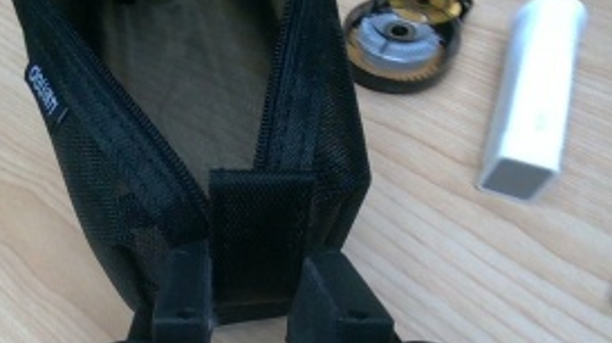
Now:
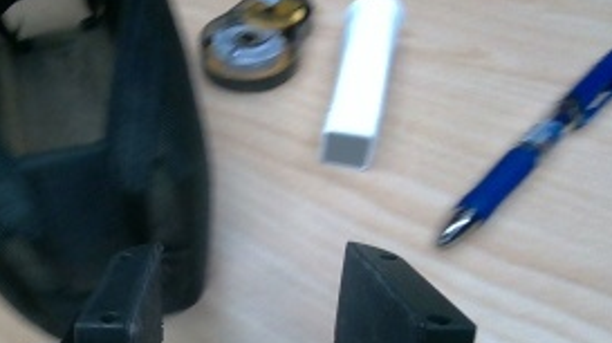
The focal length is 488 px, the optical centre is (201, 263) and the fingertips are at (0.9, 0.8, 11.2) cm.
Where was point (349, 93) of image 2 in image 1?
[525, 113]
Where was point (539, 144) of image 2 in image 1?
out of view
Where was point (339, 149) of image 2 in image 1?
[508, 177]
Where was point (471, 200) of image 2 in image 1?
out of view
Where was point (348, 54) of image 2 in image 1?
[524, 66]
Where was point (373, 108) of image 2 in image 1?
[556, 136]
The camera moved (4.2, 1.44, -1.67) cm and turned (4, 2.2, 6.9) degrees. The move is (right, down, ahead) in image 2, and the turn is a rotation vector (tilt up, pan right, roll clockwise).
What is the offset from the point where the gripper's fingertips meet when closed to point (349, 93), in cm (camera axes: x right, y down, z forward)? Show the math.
Match in image 1: (525, 113)
Lens distortion: small
Corrected for the turn = (525, 113) rotated by (-4, -2.2, -6.9) degrees = (475, 118)
Parallax in x = 475 - 349 = 126 px
Pixels from centre = 475 - 201 = 274 px
Depth = (focal length · move right - pixels from centre · move ahead) / parallax = (488 · 4.2 - 274 · (-1.67)) / 126 = (2049.6 - (-457.58)) / 126 = 2507.18 / 126 = 19.9 cm
Right of the camera = (x - centre x) · depth / focal length = (349 - 201) · 19.9 / 488 = 6.0 cm
Down from the camera = (y - centre y) · depth / focal length = (93 - 263) · 19.9 / 488 = -6.9 cm
From the fingertips = (right, down, depth) - fingertips = (6.0, -6.9, 19.9) - (0.9, 0.8, 11.2) = (5.1, -7.7, 8.7) cm
Would the fingertips close on that exact spot? no
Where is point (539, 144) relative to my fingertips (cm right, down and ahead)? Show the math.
Match in image 1: out of view, so can't triangulate
Depth ≈ 18.9 cm
Right of the camera = (x - centre x) · depth / focal length = (539 - 201) · 18.9 / 488 = 13.1 cm
Down from the camera = (y - centre y) · depth / focal length = (144 - 263) · 18.9 / 488 = -4.6 cm
From the fingertips = (right, down, depth) - fingertips = (13.1, -4.6, 18.9) - (0.9, 0.8, 11.2) = (12.2, -5.4, 7.7) cm
Would the fingertips close on that exact spot? no
